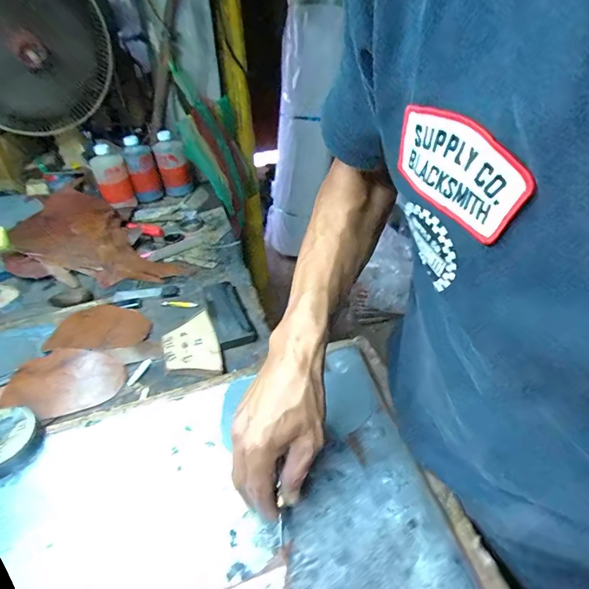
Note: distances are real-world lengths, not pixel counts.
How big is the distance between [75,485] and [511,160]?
477 mm

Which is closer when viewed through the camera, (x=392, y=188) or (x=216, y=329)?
(x=392, y=188)

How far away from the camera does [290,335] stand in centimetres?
33.4

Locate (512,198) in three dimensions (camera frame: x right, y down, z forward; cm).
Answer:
(9.8, -4.3, 17.8)

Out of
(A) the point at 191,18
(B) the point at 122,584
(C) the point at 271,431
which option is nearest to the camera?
(C) the point at 271,431

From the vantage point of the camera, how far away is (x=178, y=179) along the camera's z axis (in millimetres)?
1030

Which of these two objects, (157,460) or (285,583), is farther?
(157,460)

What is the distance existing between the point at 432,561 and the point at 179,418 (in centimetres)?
28.5

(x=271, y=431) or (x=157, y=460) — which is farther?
(x=157, y=460)

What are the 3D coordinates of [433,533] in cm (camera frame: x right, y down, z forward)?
(11.8, 20.3, 33.0)

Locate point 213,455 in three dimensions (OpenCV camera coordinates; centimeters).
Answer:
(-8.6, 17.1, 40.6)

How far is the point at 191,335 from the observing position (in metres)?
0.563

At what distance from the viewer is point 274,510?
311 millimetres

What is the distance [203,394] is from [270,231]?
5.946ft

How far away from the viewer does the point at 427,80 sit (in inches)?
7.80

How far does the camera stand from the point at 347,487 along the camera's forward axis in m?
0.366

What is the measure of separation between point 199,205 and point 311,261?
679 mm

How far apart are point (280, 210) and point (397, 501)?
2.004 metres

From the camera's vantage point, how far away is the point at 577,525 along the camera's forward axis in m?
0.218

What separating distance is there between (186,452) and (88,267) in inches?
19.38

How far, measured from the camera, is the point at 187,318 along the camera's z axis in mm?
606

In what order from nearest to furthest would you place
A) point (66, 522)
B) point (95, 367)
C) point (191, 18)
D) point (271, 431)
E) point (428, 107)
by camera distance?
point (428, 107) < point (271, 431) < point (66, 522) < point (95, 367) < point (191, 18)

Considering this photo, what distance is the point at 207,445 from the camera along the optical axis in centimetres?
41.5
